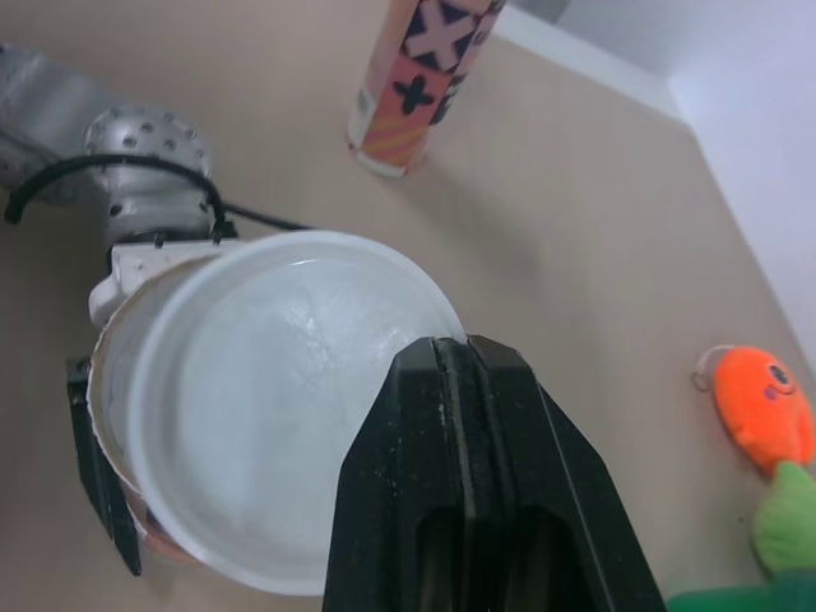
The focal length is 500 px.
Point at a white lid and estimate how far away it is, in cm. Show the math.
Location: (264, 360)
Edges: (186, 549), (361, 238)
Size in the image = √((361 - 186)² + (549 - 238)²) = 357 px
True size ≈ 6.9 cm
Depth = focal length × true size / size in the image = 500 × 6.9 / 357 = 9.7 cm
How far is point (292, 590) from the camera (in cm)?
9.3
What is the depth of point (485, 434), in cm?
6.5
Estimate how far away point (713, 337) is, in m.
0.449
